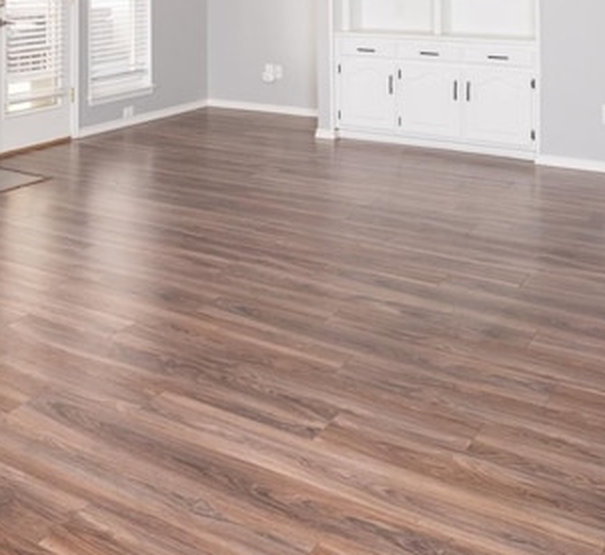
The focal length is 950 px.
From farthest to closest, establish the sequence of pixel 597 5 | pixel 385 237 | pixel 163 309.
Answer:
pixel 597 5 → pixel 385 237 → pixel 163 309

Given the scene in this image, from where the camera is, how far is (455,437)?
305 cm

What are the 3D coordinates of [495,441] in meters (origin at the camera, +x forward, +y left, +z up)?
(3.03, -0.57, -0.48)

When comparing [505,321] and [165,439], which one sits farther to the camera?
[505,321]

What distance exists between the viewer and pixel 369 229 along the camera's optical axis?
5242 millimetres

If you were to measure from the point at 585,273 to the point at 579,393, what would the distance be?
1367 mm

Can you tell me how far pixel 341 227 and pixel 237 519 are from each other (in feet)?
9.44

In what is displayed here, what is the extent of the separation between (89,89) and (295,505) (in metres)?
5.76

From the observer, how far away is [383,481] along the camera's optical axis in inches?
110

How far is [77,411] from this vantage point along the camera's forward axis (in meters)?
3.06

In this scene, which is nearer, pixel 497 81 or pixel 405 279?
pixel 405 279

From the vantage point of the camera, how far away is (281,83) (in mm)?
8963

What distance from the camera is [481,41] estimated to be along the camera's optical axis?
7126 millimetres

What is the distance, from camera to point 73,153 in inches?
280

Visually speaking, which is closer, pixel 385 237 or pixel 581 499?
pixel 581 499

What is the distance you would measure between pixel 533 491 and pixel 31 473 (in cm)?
138

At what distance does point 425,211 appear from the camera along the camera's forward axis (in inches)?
223

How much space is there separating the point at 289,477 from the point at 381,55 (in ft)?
17.5

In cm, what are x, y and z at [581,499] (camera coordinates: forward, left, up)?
(274, -73, -58)

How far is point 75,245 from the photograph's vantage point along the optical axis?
15.7ft

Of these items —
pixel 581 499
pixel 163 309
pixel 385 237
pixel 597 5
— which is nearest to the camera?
pixel 581 499

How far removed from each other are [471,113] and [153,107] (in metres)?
2.91

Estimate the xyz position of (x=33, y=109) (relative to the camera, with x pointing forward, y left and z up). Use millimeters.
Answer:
(7131, 2082, 1294)
